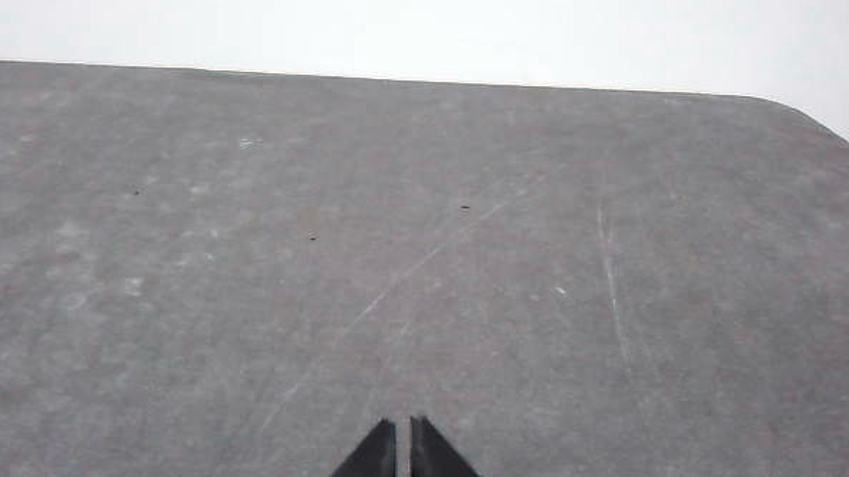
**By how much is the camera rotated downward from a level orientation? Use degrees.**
Approximately 30 deg.

